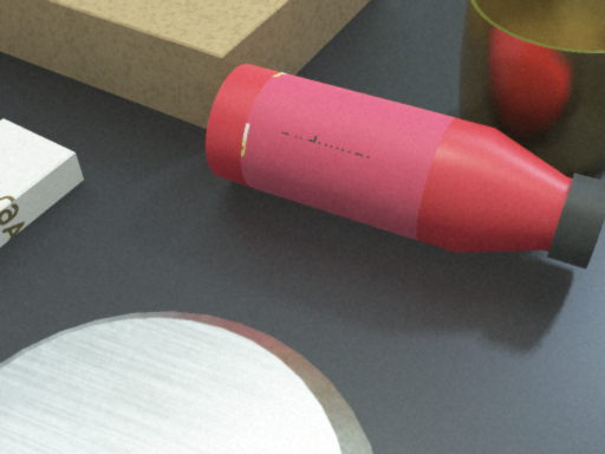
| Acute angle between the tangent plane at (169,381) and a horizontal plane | 0 deg |
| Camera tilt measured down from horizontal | 46 deg |
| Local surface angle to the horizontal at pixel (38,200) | 90 deg |
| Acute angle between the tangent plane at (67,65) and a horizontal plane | 90 deg |
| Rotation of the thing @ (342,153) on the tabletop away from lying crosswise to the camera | 25 deg |
